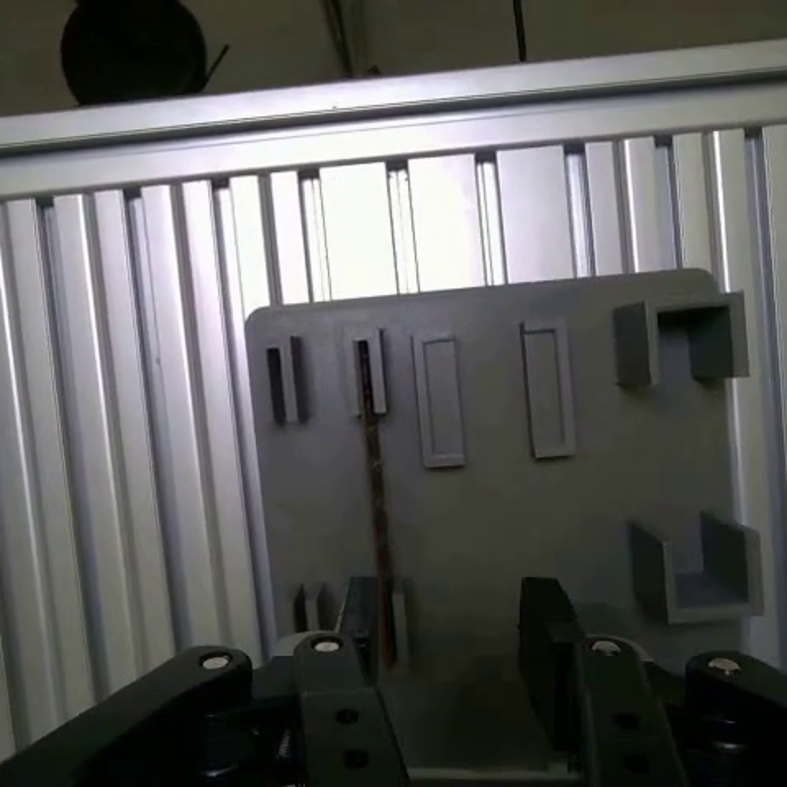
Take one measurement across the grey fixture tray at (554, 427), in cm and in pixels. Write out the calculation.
True span: about 20.5 cm
Edges: (269, 549), (729, 507)
Span in pixels = sqrt((729 - 269)^2 + (549 - 507)^2) = 462 px
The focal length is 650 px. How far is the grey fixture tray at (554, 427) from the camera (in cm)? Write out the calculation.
Distance from the camera = focal length * true span / span in pixels = 650 * 20.5 / 462 = 28.8 cm
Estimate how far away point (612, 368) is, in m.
0.281
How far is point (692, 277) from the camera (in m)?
0.281
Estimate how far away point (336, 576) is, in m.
0.287
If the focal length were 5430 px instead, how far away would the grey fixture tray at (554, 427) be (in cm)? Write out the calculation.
Distance from the camera = focal length * true span / span in pixels = 5430 * 20.5 / 462 = 240.9 cm
